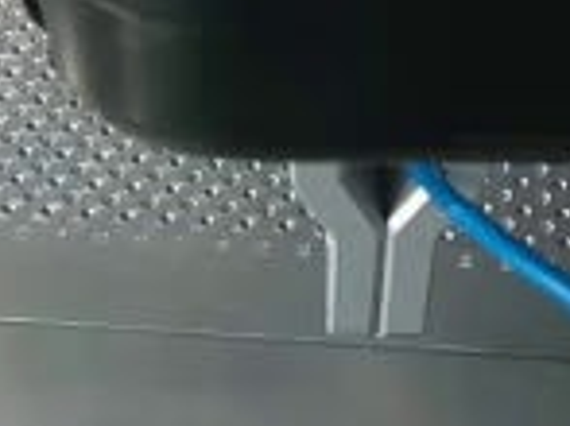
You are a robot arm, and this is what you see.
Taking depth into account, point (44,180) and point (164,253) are 8.1 cm apart.
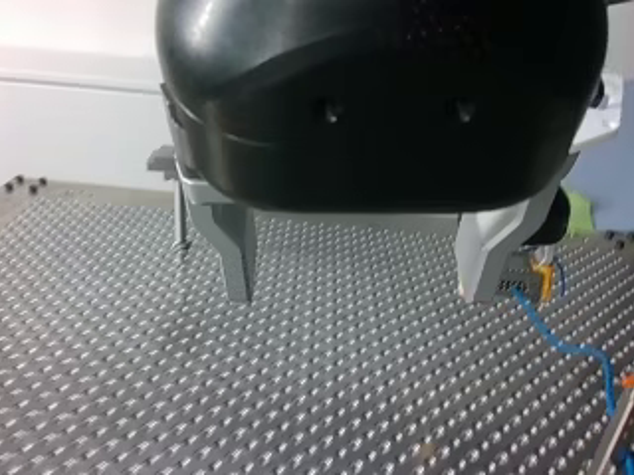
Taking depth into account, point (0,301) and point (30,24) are 93.5 cm apart.
